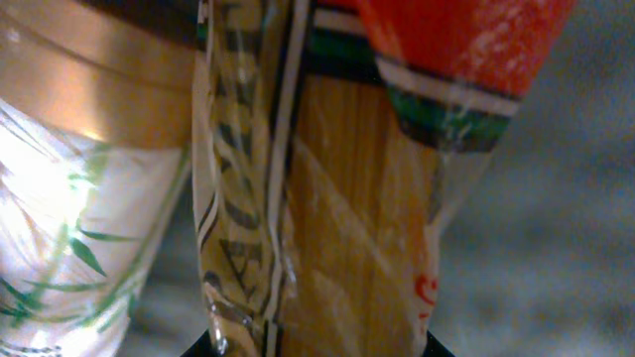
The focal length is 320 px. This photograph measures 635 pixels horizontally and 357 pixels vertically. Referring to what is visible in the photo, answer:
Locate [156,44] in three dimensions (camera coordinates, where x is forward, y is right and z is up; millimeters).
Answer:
(59, -30, 25)

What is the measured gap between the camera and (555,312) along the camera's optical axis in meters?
0.113

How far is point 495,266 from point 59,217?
0.424ft

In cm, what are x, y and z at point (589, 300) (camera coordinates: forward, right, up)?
(11.0, 9.3, -4.2)

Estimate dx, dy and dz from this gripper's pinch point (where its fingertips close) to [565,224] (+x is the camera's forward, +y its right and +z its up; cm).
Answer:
(0.9, 8.2, 1.9)

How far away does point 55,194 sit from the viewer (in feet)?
0.225

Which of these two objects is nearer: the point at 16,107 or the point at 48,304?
the point at 16,107

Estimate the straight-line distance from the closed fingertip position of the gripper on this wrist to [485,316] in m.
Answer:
0.069

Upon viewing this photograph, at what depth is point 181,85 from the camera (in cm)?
6.7

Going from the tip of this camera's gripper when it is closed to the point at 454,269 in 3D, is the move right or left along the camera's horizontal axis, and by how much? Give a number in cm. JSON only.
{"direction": "right", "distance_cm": 5.0}

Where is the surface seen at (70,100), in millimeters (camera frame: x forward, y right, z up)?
(60, -47, 15)

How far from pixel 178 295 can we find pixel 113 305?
0.041 meters

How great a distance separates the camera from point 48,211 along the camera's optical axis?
0.230 ft

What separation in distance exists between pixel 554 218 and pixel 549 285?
0.081 ft

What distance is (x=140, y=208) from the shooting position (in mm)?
78

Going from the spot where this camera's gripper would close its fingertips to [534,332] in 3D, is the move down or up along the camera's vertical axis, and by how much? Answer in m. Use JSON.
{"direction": "down", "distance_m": 0.022}

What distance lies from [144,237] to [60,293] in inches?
0.96

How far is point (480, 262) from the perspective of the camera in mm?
113

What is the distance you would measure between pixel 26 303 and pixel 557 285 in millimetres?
159

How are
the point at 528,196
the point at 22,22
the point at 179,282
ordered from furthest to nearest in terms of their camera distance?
the point at 179,282 > the point at 528,196 > the point at 22,22

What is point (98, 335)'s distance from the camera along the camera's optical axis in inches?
3.80

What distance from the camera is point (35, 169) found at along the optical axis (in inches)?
2.57

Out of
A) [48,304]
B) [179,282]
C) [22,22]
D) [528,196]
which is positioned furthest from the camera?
[179,282]

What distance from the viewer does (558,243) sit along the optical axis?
10.7cm

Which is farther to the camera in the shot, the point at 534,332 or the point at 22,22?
the point at 534,332

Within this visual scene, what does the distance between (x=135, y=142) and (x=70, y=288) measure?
4.5cm
